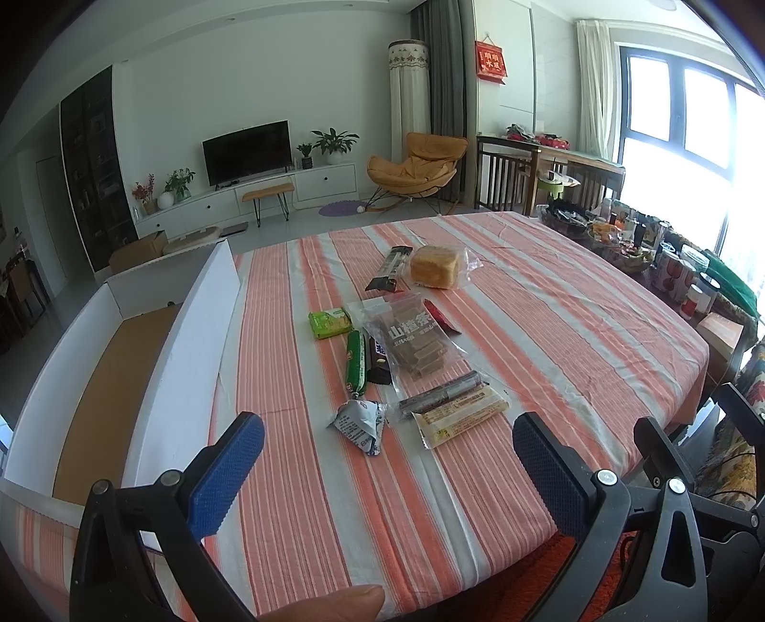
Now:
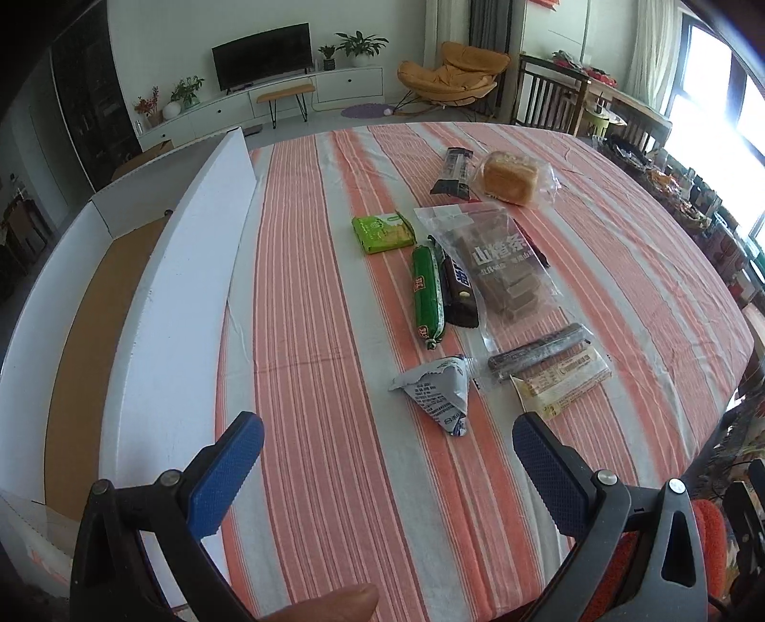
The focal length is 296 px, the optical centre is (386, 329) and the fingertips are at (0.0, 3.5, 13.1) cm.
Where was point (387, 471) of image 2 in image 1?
[322, 479]
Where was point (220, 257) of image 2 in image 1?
[214, 341]
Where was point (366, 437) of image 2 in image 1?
[309, 458]
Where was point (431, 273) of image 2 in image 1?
[358, 349]
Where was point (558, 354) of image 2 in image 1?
[455, 394]
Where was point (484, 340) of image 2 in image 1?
[396, 390]
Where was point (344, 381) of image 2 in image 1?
[296, 422]
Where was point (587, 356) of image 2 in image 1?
[482, 393]
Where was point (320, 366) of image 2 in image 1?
[281, 414]
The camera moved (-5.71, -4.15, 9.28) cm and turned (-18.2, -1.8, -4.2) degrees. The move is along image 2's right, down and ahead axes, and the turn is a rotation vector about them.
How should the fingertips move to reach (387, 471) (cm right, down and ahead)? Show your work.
Same point in image 1: (322, 479)
Lens distortion: too large to triangulate
Depth ≈ 17.4 cm
Right of the camera ≈ 0.1 cm
Down from the camera ≈ 9.1 cm
Offset = (right, down, depth) − fingertips = (0.1, 9.1, 17.4) − (0.0, 3.5, 13.1) = (0.1, 5.6, 4.3) cm
Between the fingers? no
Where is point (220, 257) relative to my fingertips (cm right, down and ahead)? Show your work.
Same point in image 1: (214, 341)
Lens distortion: too large to triangulate
Depth ≈ 24.3 cm
Right of the camera ≈ -15.8 cm
Down from the camera ≈ -6.9 cm
Offset = (right, down, depth) − fingertips = (-15.8, -6.9, 24.3) − (0.0, 3.5, 13.1) = (-15.8, -10.4, 11.2) cm
Between the fingers? no
